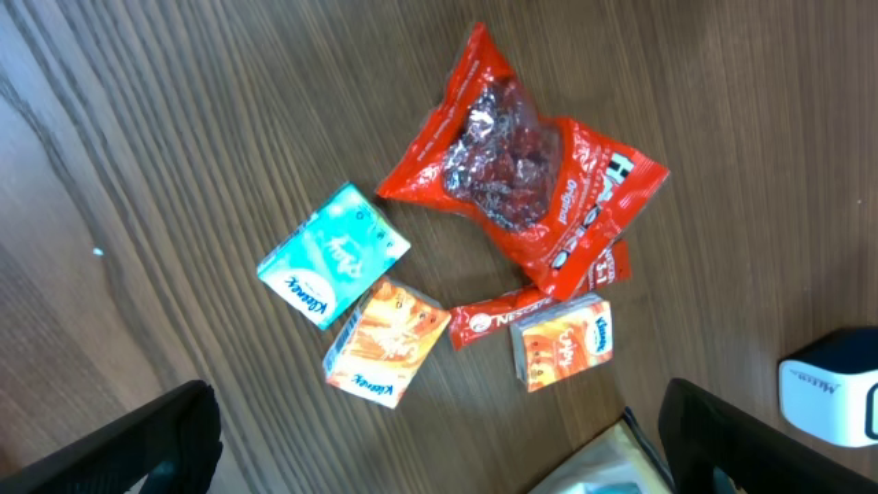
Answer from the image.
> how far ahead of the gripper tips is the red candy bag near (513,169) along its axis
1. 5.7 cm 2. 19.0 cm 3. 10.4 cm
2. 19.0 cm
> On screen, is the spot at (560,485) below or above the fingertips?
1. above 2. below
2. below
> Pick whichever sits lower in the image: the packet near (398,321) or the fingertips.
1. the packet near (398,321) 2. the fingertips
2. the fingertips
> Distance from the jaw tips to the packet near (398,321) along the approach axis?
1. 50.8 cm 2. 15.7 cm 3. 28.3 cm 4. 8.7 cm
2. 15.7 cm
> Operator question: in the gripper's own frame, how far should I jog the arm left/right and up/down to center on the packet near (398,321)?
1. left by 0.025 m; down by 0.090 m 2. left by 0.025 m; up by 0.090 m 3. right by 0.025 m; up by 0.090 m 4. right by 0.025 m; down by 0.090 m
1. left by 0.025 m; down by 0.090 m
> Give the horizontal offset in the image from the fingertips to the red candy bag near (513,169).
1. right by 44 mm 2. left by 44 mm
1. right by 44 mm
